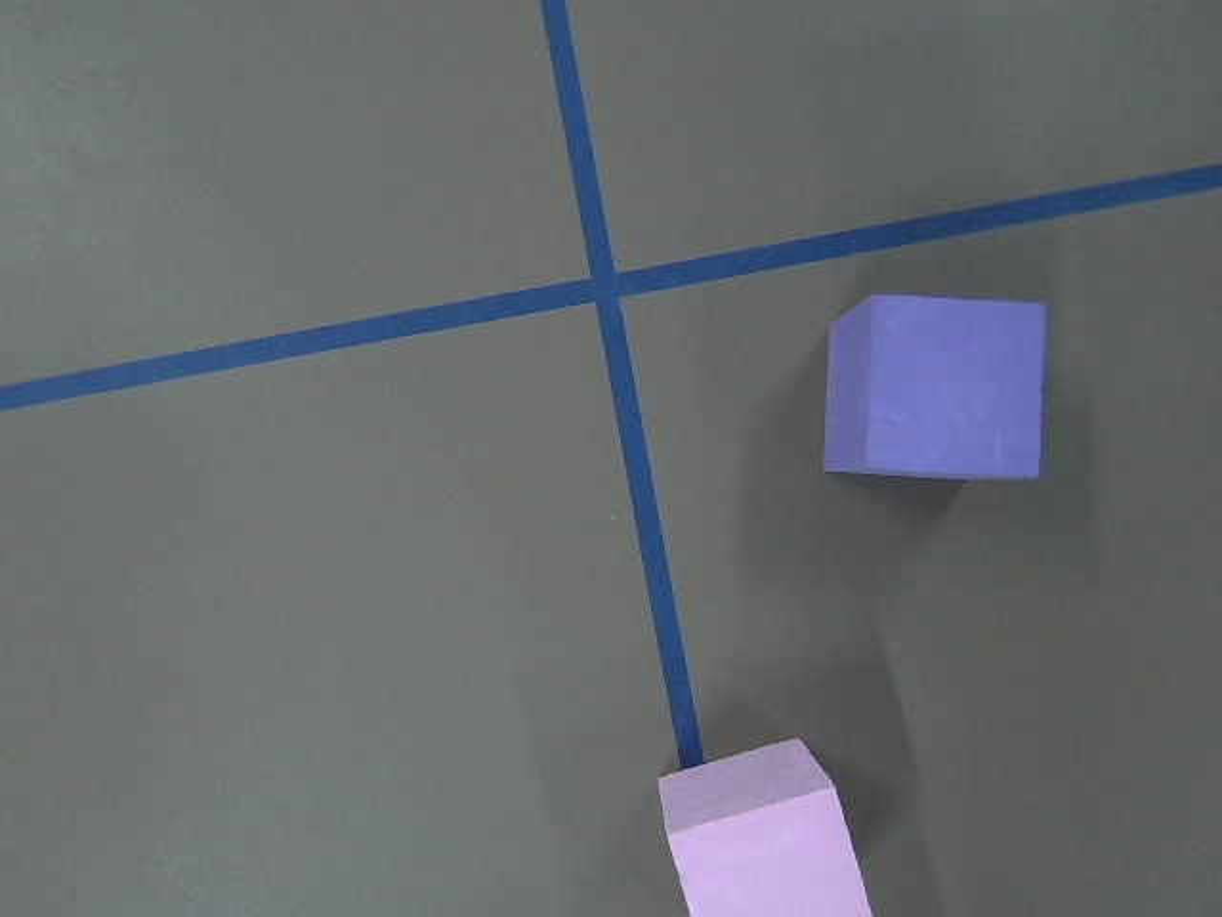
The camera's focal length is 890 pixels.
Input: Determine the physical width of the purple block. Use millimetres. Number only.
Output: 78
